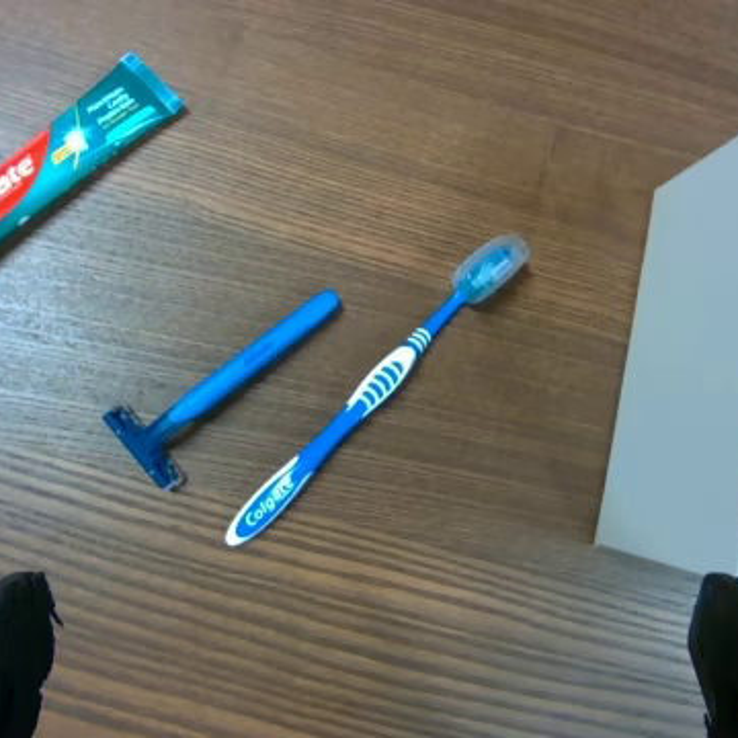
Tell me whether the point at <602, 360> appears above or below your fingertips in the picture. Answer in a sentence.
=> The point at <602, 360> appears above the fingertips in the picture.
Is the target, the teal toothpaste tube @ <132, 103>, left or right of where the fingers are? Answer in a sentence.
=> Relative to the end effector, the teal toothpaste tube @ <132, 103> falls on the left.
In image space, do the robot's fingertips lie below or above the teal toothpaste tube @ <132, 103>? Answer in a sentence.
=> The robot's fingertips appear below the teal toothpaste tube @ <132, 103> in the photo.
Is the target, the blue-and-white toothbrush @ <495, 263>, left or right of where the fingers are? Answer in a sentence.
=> Relative to the end effector, the blue-and-white toothbrush @ <495, 263> falls on the right.
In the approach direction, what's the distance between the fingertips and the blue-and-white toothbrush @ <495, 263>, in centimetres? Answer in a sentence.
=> The approach-axis offset between the TCP and the blue-and-white toothbrush @ <495, 263> is 22.3 cm.
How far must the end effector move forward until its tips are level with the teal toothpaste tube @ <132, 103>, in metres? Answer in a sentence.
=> For the fingertips to be even with the teal toothpaste tube @ <132, 103>, the arm must advance 0.248 m.
